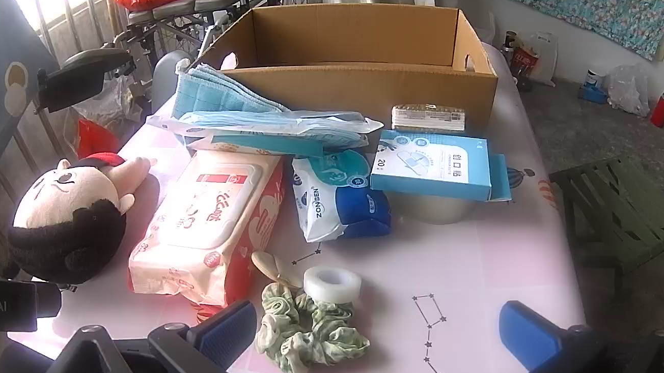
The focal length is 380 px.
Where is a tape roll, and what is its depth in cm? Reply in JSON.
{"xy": [332, 283], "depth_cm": 31.8}
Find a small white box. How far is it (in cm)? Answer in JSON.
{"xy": [429, 118], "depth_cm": 38.4}
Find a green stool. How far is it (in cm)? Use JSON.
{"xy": [621, 209], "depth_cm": 70.8}
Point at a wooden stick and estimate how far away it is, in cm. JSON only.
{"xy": [270, 266], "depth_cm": 31.3}
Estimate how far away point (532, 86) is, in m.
1.640
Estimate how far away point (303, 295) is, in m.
0.314
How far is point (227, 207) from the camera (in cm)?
33.9
